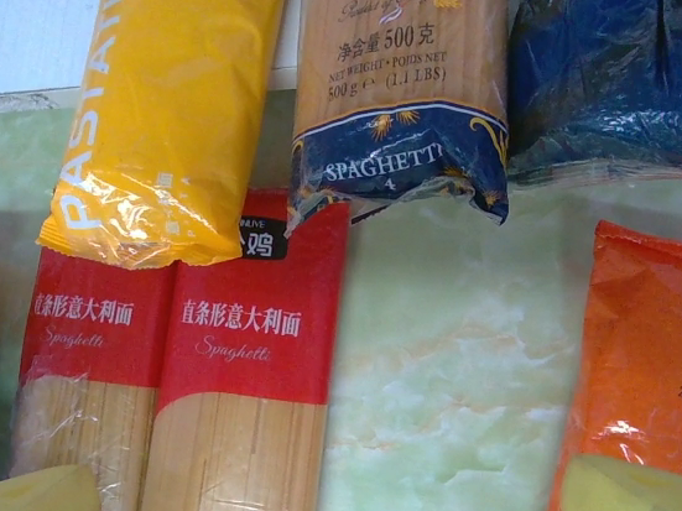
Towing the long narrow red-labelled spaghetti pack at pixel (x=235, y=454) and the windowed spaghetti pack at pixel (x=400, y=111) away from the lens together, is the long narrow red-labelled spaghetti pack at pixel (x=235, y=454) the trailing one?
No

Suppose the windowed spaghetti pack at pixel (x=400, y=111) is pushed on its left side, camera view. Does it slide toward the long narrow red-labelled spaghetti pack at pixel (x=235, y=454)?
No

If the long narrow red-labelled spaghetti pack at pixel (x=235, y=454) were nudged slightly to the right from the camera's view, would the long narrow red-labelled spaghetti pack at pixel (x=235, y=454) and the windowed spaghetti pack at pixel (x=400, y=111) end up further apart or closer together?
Closer together

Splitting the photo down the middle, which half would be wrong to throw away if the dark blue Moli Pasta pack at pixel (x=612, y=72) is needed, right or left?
Right

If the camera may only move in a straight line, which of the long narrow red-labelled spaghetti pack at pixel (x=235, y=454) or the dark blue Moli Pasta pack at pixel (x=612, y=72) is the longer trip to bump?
The long narrow red-labelled spaghetti pack

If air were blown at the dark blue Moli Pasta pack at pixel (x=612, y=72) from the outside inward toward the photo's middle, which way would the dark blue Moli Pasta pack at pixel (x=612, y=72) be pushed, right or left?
Left

